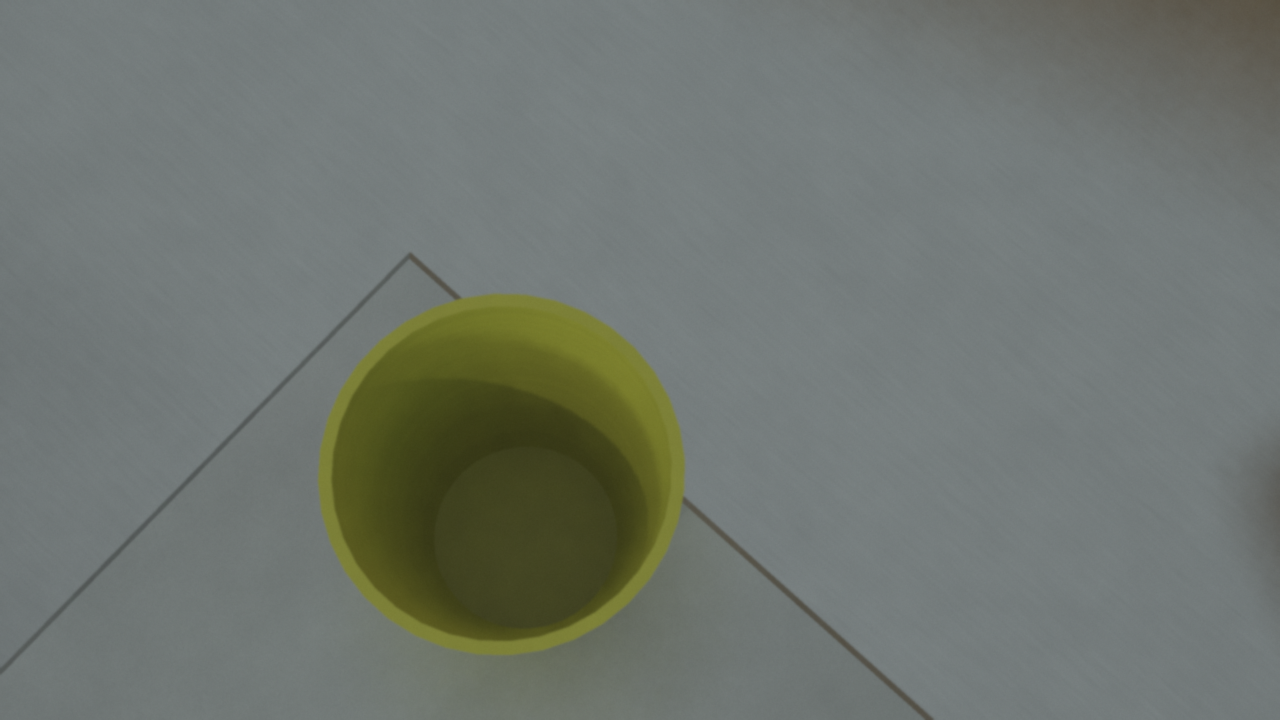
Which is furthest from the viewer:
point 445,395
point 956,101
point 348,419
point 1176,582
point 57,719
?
point 956,101

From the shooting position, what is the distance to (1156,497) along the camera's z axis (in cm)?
137.7

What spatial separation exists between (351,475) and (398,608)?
3.8 centimetres

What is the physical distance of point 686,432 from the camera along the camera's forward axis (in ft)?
4.54

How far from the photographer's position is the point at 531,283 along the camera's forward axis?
4.634 ft

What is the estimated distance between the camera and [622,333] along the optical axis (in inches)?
55.26

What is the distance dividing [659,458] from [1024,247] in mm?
1068

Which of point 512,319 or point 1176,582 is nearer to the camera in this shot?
point 512,319

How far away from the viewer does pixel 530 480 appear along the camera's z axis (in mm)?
495

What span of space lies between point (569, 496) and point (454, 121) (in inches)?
38.88

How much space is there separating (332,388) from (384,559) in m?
0.10

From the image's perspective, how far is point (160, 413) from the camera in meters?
1.38

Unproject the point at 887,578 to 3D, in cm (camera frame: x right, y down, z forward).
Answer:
(19.0, 16.8, 136.0)

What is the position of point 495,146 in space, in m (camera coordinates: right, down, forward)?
(-0.117, -0.174, 1.440)

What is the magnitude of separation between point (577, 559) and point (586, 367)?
0.282ft

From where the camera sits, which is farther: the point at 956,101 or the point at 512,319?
the point at 956,101

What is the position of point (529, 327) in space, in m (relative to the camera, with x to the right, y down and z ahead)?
(-0.026, -0.008, 0.411)

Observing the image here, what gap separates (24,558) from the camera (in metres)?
1.35

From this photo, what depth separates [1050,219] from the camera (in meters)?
1.43

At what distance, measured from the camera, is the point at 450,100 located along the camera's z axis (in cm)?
144.9

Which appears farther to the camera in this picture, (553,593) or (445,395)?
(553,593)

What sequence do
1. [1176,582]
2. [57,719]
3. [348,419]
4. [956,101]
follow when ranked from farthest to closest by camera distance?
[956,101] → [1176,582] → [57,719] → [348,419]

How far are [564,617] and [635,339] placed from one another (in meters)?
0.92
